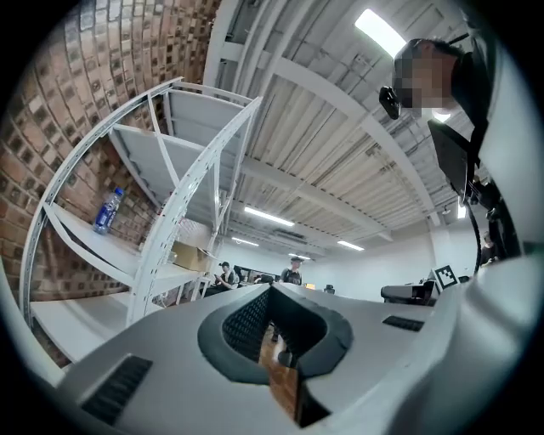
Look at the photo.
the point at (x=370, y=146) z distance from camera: 5 ft
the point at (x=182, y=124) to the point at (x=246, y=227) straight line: 14 ft
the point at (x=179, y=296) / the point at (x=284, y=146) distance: 12 ft
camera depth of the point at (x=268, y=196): 11 ft
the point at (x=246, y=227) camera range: 16 ft
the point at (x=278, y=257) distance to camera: 17 ft
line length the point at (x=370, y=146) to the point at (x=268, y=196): 8 ft
